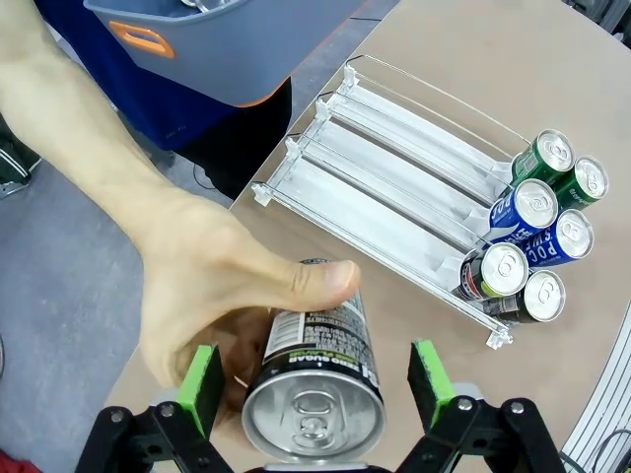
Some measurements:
Ranking the spot at pixel (78, 366) and the spot at pixel (90, 166) by distance from the camera, which comes out farther?
Answer: the spot at pixel (78, 366)
Is it the case that the spot at pixel (223, 289) lies farther from the camera than the spot at pixel (201, 407)? Answer yes or no.
Answer: yes
How far back from the lens is the spot at pixel (488, 329)?
Answer: 16.1 inches
How far apart, point to point, are the spot at pixel (78, 366) and the spot at pixel (305, 411)?
Answer: 67.2 inches
Which of these is closer to the viewer: the spot at pixel (305, 411) or the spot at pixel (286, 190)?
Answer: the spot at pixel (305, 411)
Estimate how far the spot at pixel (286, 190) lies from the spot at pixel (201, 407) in the physical scene.
Answer: 15.2 inches
